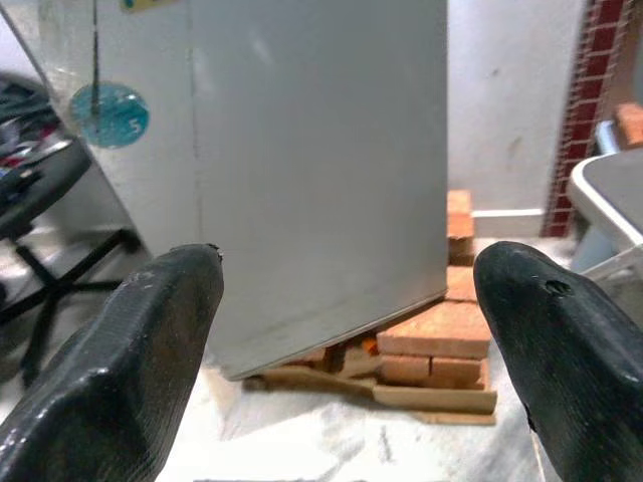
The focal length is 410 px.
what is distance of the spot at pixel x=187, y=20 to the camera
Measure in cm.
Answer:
39.1 centimetres
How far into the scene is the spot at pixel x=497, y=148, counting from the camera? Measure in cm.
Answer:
97.9 centimetres
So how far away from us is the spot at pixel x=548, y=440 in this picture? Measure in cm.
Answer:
7.4 centimetres
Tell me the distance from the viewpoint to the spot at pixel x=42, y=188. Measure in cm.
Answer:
94.1 centimetres
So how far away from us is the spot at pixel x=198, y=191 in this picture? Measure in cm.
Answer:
49.7 centimetres
